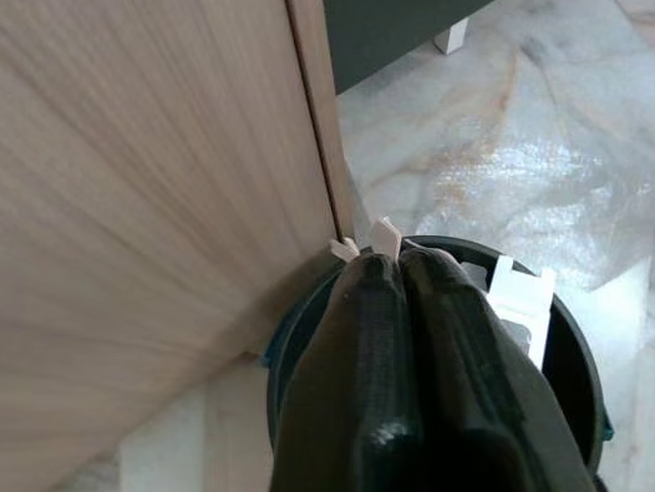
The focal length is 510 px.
How far is the point at (216, 314) from where the picture was taken?
0.520 meters

How far is it from the point at (305, 194) over to the point at (216, 314)?
0.173 meters

What's the depth to the point at (536, 333)?
0.457 meters

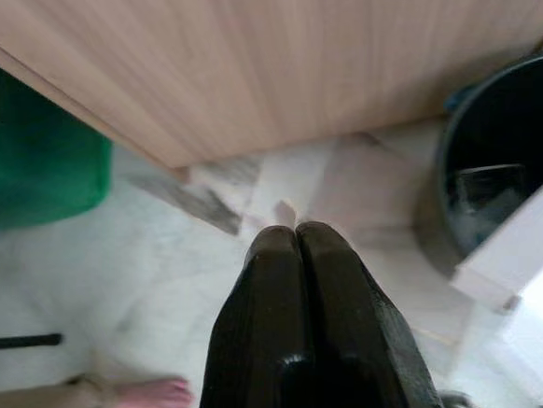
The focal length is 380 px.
How far is the point at (290, 104) from where the picture was taken?
0.560 meters

How far is it from the point at (290, 104) over to the point at (278, 261)?
0.516 meters

What's the depth to the point at (42, 19)?
0.321 meters

